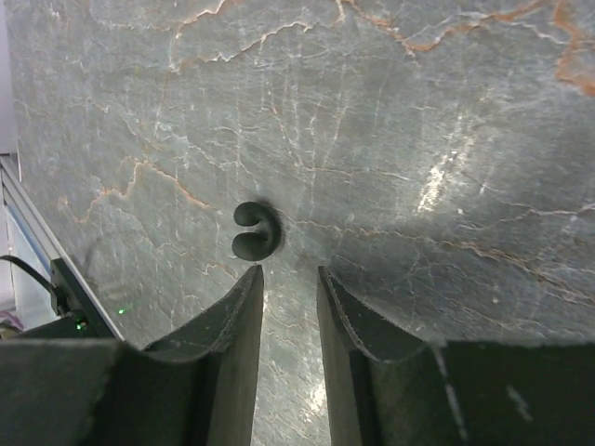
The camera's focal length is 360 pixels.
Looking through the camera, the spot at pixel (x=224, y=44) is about 165 mm away.
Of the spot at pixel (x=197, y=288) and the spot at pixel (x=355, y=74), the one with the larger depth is the spot at pixel (x=197, y=288).
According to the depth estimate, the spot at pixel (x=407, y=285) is 129 mm from the camera.
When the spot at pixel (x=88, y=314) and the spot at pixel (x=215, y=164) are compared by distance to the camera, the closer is the spot at pixel (x=215, y=164).
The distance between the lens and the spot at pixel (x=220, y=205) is 190 mm.
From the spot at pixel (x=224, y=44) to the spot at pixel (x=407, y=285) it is 132 mm.
